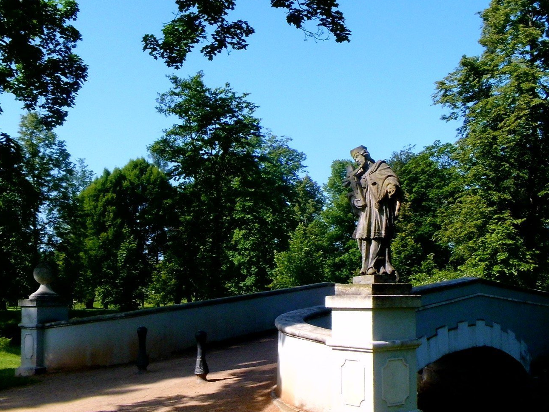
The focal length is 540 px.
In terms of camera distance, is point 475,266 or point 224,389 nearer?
point 224,389

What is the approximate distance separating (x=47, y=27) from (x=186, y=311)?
26.5ft

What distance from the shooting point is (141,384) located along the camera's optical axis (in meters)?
10.1

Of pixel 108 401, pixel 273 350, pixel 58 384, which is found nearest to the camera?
pixel 108 401

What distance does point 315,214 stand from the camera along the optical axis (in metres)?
43.4

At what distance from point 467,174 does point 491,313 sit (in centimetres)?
1042

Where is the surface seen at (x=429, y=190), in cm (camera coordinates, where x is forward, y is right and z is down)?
(3215, 934, -94)

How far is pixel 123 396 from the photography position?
923 cm

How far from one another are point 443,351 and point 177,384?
5213 mm

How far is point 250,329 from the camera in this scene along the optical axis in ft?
54.5

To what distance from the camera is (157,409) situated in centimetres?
814

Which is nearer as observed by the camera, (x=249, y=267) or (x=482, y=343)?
(x=482, y=343)

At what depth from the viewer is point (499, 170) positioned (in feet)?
69.2

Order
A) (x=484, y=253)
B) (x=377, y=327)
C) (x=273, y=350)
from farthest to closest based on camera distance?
(x=484, y=253), (x=273, y=350), (x=377, y=327)

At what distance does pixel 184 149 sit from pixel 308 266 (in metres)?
9.98

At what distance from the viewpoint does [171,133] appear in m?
25.0

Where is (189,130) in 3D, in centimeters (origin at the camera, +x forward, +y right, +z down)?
(2487, -381, -336)

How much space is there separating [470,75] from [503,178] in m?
4.68

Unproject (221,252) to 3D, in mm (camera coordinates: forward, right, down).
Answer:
(25809, -2514, 2250)

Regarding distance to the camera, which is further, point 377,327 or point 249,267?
point 249,267

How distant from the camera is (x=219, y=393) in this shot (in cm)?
919

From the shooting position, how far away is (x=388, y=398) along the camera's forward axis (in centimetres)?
626

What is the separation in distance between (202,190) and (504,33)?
1453 centimetres
